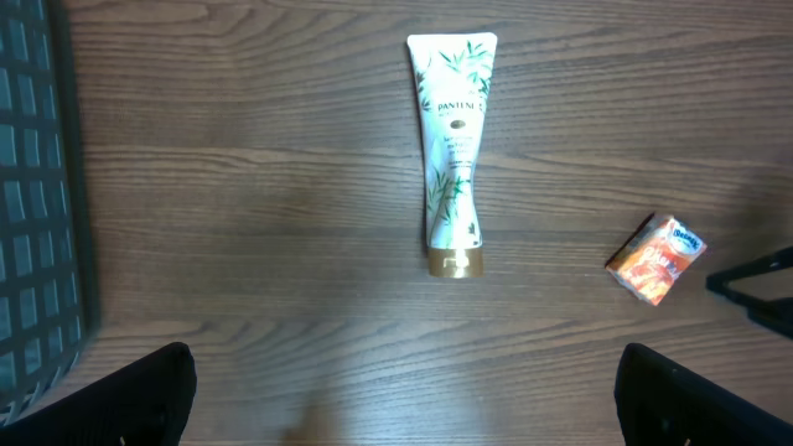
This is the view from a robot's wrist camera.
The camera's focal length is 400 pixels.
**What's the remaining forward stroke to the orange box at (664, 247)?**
Moving straight along its axis, the tool tip reaches the level of the orange box after 244 mm.

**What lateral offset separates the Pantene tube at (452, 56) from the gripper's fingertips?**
The side-to-side move that centers the gripper on the Pantene tube is 48 mm to the right.

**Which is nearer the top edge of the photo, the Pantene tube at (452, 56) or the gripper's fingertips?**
The Pantene tube at (452, 56) is nearer the top of the photo than the gripper's fingertips.

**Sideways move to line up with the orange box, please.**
The lateral move that lines the hand up with the orange box is 242 mm to the right.

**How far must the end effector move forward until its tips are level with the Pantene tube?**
Counting only the direction the gripper points, the Pantene tube is ahead of the jaw tips by 302 mm.

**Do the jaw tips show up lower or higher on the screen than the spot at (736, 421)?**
The jaw tips are higher in the picture.

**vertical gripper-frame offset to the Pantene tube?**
In the wrist camera image, the vertical offset of the Pantene tube from the gripper's pointing line is 50 mm up.

